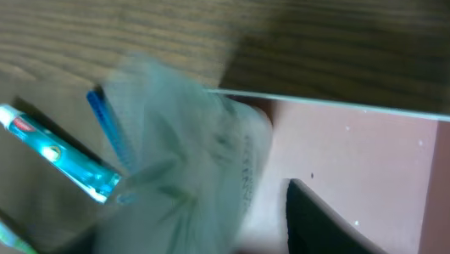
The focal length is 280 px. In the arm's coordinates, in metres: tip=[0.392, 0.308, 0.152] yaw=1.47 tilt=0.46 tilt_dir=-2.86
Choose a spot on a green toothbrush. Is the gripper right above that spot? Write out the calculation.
Green toothbrush: pixel (2, 235)
Where the gripper would land: (255, 137)
Offset right in the picture ~ -0.273 m
Offset up in the picture ~ -0.113 m
Picture right, in the arm's axes = (cos(yaw), sin(yaw)) = (cos(1.47), sin(1.47)) = (0.101, 0.995)
Picture up, in the arm's axes = (-sin(yaw), cos(yaw)) = (-0.995, 0.101)
Move = offset right * picture right + offset up * picture up = -0.273 * (0.101, 0.995) + (-0.113) * (-0.995, 0.101) = (0.085, -0.283) m
New position = tip + move = (0.392, 0.308) + (0.085, -0.283) = (0.477, 0.025) m
Distance to move = sqrt(0.085**2 + (-0.283)**2) = 0.295 m
Lined up (within 0.02 m)? 0.295 >= 0.02, so no
